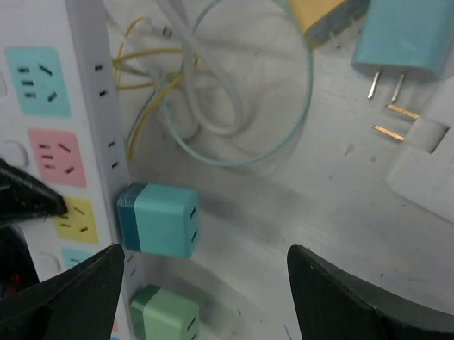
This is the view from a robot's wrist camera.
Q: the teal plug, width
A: About 4.9 cm.
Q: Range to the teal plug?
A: About 19.3 cm.
